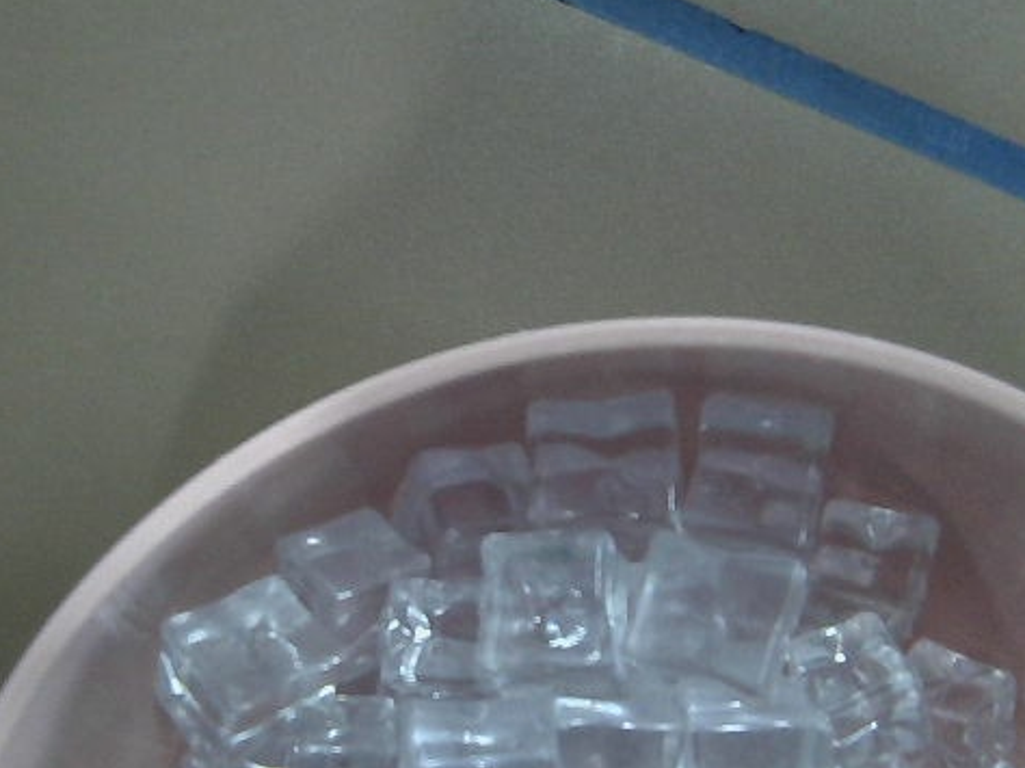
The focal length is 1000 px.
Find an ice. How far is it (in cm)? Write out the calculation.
Position in the image: (719, 608)
Opposite edges: (637, 601), (790, 629)
Apparent size = √((790 - 637)² + (629 - 601)²) = 156 px
Actual size ≈ 2.6 cm
Depth = focal length × actual size / apparent size = 1000 × 2.6 / 156 = 16.7 cm
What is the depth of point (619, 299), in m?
0.22
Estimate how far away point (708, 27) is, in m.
0.21
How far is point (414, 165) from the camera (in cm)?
21.7
